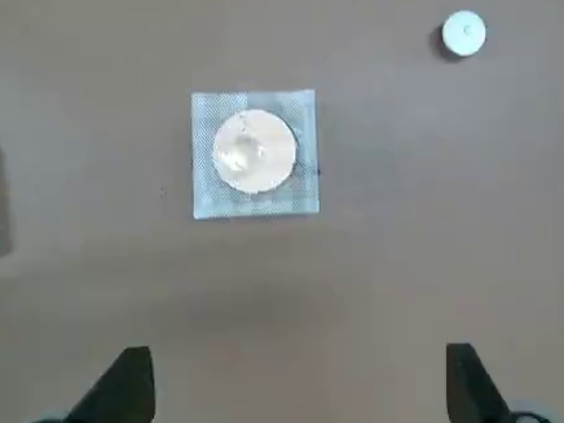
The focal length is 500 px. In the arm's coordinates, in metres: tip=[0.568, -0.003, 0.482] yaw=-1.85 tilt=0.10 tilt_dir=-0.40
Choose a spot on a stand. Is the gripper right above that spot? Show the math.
Stand: pixel (254, 153)
Spot straight below the gripper: (321, 210)
Gap right in the picture ≈ -0.066 m
Gap up in the picture ≈ 0.070 m
Picture right, in the arm's axes = (cos(yaw), sin(yaw)) = (cos(-1.85), sin(-1.85)) = (-0.276, -0.961)
Picture up, in the arm's axes = (-sin(yaw), cos(yaw)) = (0.961, -0.276)
Move = gap right × picture right + gap up × picture up = -0.066 × (-0.276, -0.961) + 0.070 × (0.961, -0.276) = (0.085, 0.044) m
Goal = tip + move = (0.568, -0.003) + (0.085, 0.044) = (0.653, 0.041) m
Distance to move = √(0.085² + 0.044²) = 0.096 m
Lined up (within 0.02 m)? 0.096 ≥ 0.02, so no
